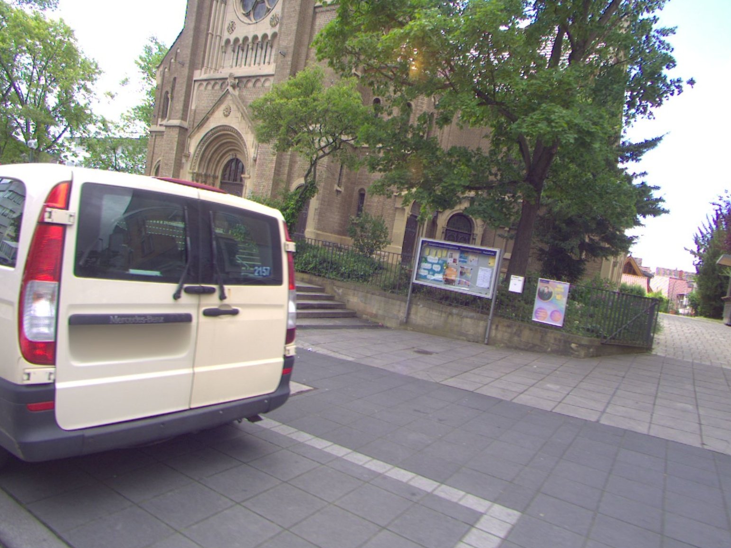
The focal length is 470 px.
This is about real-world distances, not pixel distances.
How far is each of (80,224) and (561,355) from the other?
350 inches

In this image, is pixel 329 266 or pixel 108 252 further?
pixel 329 266

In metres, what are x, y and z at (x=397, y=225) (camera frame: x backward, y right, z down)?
(-20.15, 1.41, -2.00)

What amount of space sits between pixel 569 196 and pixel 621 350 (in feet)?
14.3

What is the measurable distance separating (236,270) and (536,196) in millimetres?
9751

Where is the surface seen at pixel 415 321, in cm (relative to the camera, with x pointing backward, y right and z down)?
(-1124, 123, 111)

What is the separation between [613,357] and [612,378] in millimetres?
1919

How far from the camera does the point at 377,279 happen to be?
13.1 m

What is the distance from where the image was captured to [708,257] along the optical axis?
36.5m

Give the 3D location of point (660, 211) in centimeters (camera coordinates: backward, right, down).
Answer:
(-2023, 1314, -270)

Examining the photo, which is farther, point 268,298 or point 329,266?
point 329,266

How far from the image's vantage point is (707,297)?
39131 millimetres

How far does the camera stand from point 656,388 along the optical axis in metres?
7.17

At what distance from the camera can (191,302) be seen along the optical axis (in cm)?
292

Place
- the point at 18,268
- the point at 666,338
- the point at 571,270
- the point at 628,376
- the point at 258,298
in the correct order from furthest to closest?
the point at 571,270 → the point at 666,338 → the point at 628,376 → the point at 258,298 → the point at 18,268

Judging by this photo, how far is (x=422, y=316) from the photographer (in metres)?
11.1

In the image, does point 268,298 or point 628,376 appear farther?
point 628,376

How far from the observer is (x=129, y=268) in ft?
8.70

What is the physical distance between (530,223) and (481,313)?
3330 millimetres

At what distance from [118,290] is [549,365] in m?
7.49

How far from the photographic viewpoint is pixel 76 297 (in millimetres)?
2469

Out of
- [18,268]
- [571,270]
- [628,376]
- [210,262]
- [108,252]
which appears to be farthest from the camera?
[571,270]

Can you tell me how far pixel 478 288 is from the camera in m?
10.4
